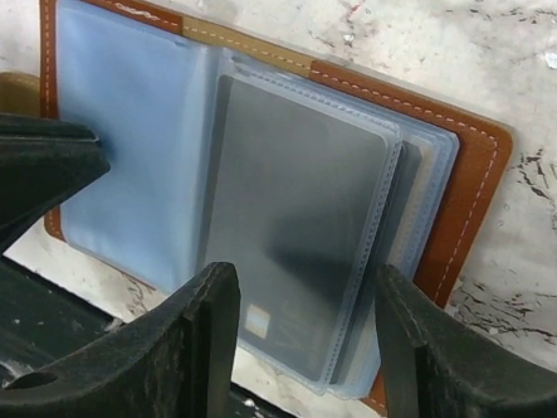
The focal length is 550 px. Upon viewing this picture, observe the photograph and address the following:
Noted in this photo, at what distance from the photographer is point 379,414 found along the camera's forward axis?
0.620 feet

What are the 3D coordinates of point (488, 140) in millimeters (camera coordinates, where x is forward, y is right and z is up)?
(130, 52, 17)

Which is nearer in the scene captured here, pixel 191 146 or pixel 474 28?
pixel 474 28

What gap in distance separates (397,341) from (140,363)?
0.049m

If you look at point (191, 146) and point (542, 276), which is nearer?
point (542, 276)

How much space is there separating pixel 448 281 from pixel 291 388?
8.5cm

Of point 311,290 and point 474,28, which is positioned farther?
point 311,290

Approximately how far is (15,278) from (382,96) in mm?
208

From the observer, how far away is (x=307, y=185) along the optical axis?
155mm

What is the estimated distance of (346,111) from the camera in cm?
14.3

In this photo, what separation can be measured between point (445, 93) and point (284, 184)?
0.052m

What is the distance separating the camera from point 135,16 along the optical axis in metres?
0.170

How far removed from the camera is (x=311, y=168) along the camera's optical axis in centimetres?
15.3

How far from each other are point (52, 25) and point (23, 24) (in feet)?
0.068

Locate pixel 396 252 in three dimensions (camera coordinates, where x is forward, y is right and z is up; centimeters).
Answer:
(15.0, 3.3, -1.2)

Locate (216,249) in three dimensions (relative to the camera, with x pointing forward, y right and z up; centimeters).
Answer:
(18.3, -2.0, -1.4)

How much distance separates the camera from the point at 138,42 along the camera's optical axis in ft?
0.551

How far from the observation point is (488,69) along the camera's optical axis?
0.428ft

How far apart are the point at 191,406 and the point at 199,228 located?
0.086 m

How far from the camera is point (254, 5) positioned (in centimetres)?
15.5

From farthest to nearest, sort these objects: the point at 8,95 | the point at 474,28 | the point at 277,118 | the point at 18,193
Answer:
the point at 8,95 > the point at 18,193 > the point at 277,118 > the point at 474,28

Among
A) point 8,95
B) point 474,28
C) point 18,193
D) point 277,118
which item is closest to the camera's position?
point 474,28

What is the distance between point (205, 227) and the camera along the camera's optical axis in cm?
18.2
